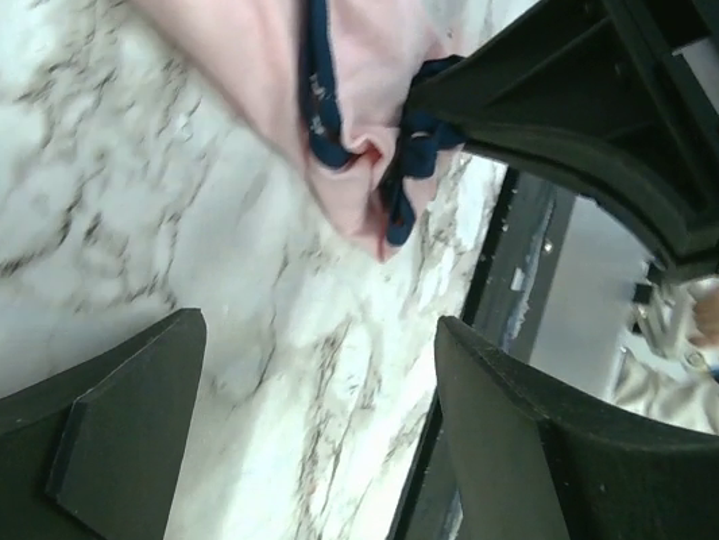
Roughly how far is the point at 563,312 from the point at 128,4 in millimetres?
455

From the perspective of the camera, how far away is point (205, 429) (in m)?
0.175

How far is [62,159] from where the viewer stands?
4.78 inches

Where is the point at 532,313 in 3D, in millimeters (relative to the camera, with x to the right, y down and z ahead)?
(135, 34, 421)

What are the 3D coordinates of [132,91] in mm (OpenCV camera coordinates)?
(-58, -46, 132)

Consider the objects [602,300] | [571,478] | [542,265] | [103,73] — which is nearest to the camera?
[571,478]

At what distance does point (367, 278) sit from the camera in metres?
0.234

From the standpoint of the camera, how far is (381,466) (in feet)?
0.912

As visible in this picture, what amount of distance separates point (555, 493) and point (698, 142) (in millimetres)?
122

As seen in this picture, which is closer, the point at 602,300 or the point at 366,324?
the point at 366,324

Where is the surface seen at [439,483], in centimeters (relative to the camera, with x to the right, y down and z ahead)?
(5.2, 13.9, 34.7)

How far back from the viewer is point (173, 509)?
0.170 meters

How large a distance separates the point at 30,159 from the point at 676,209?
0.163 meters

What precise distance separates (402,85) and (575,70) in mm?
62

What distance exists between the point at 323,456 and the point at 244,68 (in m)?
0.164

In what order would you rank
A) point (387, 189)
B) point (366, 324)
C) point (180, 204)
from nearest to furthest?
1. point (180, 204)
2. point (387, 189)
3. point (366, 324)

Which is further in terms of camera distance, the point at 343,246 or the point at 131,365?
the point at 343,246

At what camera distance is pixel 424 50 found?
0.710ft

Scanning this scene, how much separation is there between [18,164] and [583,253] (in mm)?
493

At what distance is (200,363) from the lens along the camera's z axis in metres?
0.143

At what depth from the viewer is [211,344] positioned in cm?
16.9

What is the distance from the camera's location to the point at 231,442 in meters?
0.185

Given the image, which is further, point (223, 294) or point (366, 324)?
point (366, 324)
